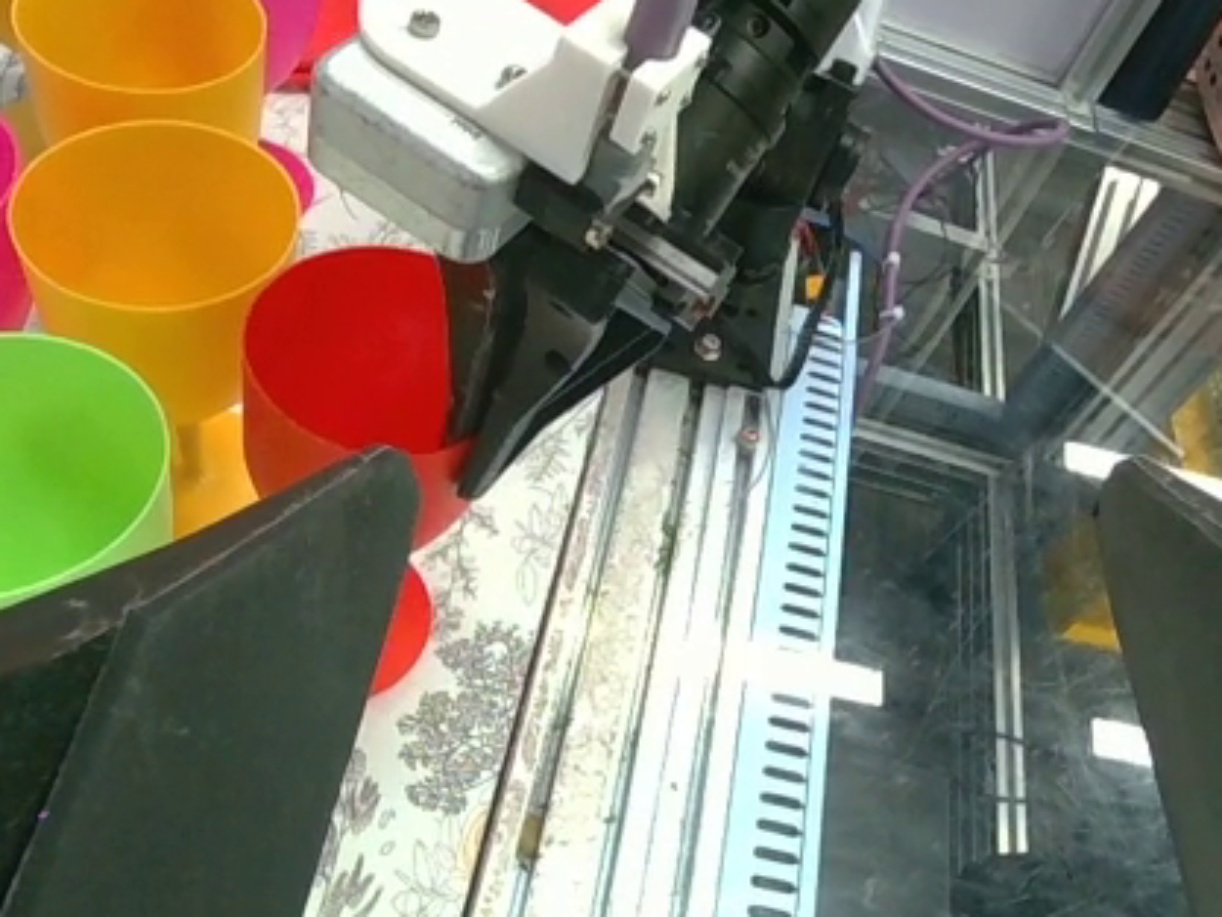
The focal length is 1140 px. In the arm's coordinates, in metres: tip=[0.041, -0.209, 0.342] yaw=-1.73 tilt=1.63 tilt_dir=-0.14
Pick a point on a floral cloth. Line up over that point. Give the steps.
Floral cloth: pixel (432, 736)
Going straight down, the gripper lands: below the image
Error right in the image ≈ -0.027 m
Error up in the image ≈ 0.098 m
Image right, in the arm's axes = (cos(yaw), sin(yaw)) = (cos(-1.73), sin(-1.73)) = (-0.159, -0.987)
Image up, in the arm's axes = (-sin(yaw), cos(yaw)) = (0.987, -0.159)
Move = error right × image right + error up × image up = -0.027 × (-0.159, -0.987) + 0.098 × (0.987, -0.159) = (0.101, 0.011) m
Target = tip + move = (0.041, -0.209) + (0.101, 0.011) = (0.142, -0.198) m
Distance to move = √(0.101² + 0.011²) = 0.102 m
Lined up already (within 0.02 m)? 0.102 ≥ 0.02, so no
